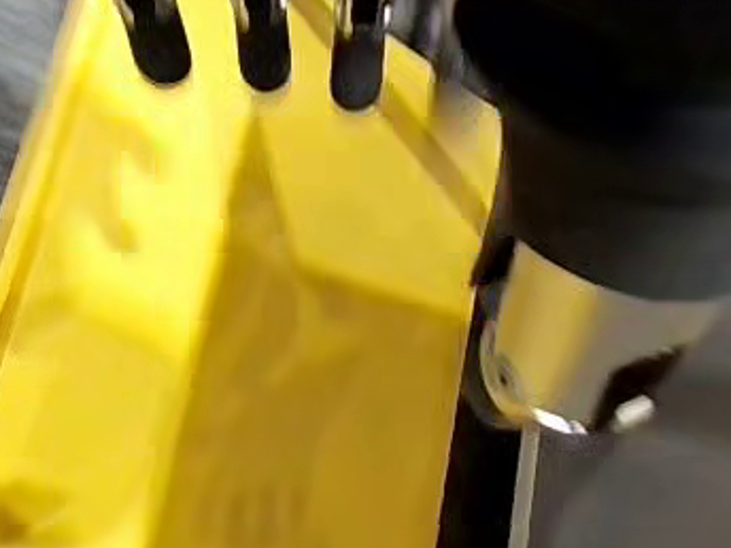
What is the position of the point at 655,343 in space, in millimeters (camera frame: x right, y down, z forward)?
(61, 14, 139)

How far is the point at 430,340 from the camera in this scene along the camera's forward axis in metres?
0.605

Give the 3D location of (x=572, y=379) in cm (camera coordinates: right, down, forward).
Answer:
(5.0, 2.5, 15.9)

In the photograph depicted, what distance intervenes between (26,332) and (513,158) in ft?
1.190

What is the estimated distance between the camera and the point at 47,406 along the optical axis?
388mm

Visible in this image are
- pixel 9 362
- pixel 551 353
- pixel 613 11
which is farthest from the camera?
pixel 9 362

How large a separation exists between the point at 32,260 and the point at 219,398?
16.2 cm

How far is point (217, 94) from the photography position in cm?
46.2

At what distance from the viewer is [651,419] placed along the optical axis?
810mm

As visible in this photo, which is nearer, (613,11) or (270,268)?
(613,11)

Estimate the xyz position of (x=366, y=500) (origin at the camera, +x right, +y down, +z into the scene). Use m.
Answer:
(0.000, 0.192, 0.557)

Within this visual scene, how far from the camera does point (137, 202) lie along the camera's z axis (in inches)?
16.63

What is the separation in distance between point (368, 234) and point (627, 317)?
0.430 metres

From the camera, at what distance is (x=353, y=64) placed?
6.26 inches

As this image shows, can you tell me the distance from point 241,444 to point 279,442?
0.033 meters

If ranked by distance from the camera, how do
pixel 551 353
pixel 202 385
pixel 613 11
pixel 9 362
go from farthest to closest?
pixel 202 385, pixel 9 362, pixel 551 353, pixel 613 11

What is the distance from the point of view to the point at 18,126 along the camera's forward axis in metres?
0.558

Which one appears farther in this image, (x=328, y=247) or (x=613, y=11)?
(x=328, y=247)

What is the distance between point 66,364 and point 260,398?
14.6cm

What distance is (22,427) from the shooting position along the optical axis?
0.379 metres

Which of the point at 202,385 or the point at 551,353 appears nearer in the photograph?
the point at 551,353

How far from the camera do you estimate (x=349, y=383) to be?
54.6 centimetres

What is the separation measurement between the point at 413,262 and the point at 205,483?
10.25 inches
